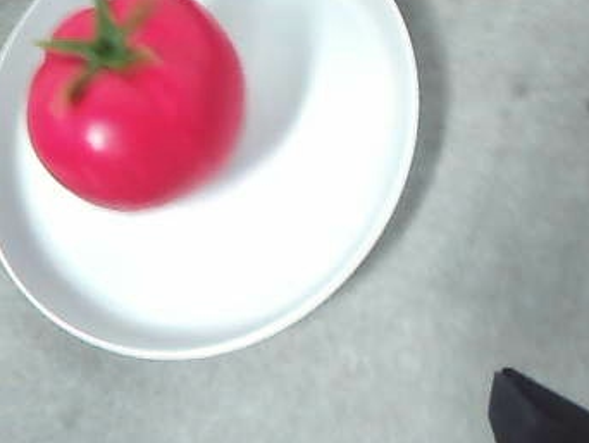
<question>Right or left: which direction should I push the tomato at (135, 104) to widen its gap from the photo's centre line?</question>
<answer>left</answer>
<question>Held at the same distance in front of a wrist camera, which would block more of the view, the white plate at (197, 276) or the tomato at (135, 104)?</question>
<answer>the white plate</answer>
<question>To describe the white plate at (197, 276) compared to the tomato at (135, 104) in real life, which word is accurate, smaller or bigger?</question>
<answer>bigger</answer>
